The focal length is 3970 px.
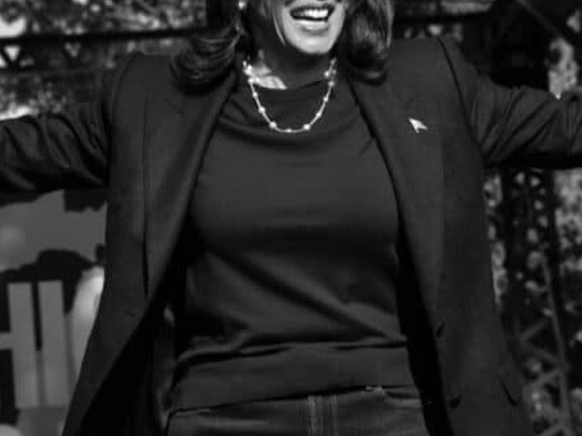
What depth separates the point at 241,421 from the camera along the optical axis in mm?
6877

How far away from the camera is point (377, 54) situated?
24.4 ft

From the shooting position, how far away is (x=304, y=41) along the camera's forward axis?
23.9 feet

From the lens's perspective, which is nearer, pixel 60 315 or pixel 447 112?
pixel 447 112

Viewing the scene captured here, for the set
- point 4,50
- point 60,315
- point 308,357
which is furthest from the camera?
point 4,50

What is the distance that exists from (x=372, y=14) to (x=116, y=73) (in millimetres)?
520

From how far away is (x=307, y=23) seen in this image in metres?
7.32

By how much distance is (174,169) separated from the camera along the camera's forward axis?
23.6 feet

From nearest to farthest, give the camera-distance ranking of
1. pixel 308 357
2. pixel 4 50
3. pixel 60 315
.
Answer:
pixel 308 357, pixel 60 315, pixel 4 50

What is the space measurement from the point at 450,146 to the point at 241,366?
2.38 feet

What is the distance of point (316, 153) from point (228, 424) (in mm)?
563

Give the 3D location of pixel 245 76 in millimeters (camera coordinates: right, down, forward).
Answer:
(-87, -268, 7491)

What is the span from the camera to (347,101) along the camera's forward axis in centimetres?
740

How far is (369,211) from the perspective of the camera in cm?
702

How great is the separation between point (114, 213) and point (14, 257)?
12937 millimetres

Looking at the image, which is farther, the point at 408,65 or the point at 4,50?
the point at 4,50

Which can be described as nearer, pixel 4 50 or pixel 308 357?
pixel 308 357

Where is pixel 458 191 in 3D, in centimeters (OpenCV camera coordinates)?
(31, -5, 732)

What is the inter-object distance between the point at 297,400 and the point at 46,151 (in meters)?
0.94

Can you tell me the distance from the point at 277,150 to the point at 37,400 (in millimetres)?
12829

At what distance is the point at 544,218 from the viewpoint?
46112mm

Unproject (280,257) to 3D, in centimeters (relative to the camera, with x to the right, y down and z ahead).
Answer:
(-2, 7, 694)

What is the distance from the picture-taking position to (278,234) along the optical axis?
6.94 metres
